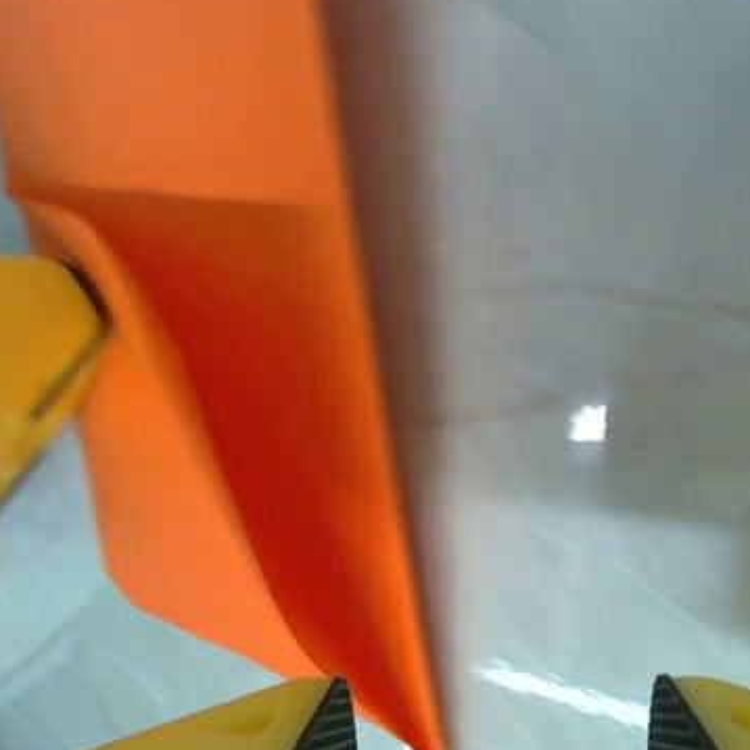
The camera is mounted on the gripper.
how much further forward from the jaw tips to the orange paper sheet at x=147, y=34
Roughly is fine.
6 cm
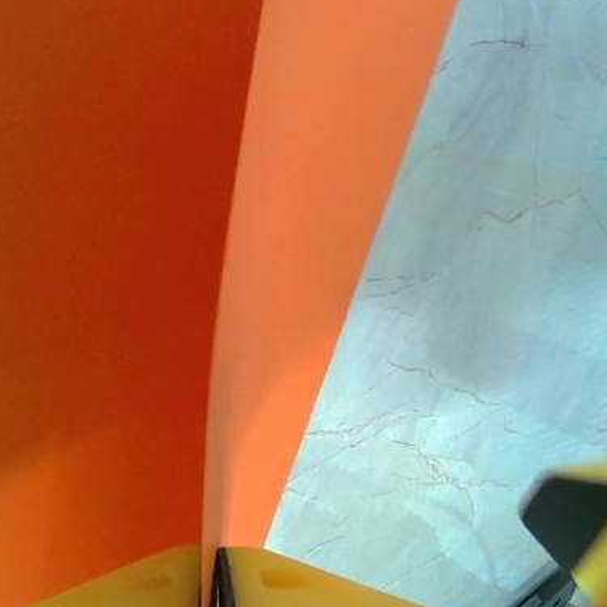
how much further forward from the jaw tips to the orange paper sheet at x=100, y=87
Roughly is fine.
3 cm
